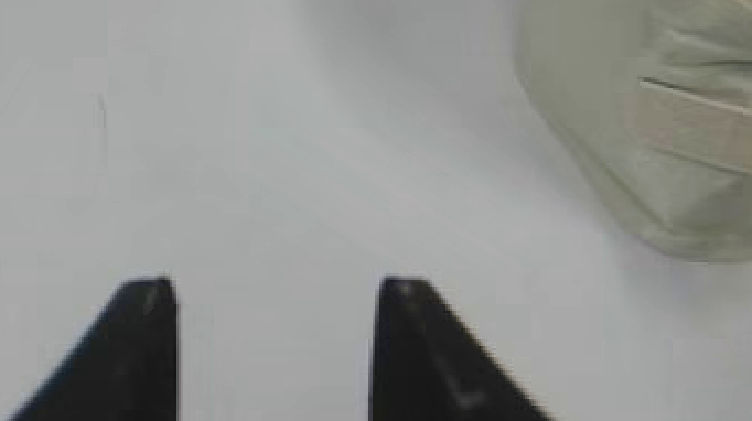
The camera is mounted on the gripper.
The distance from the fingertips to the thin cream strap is 0.239m.
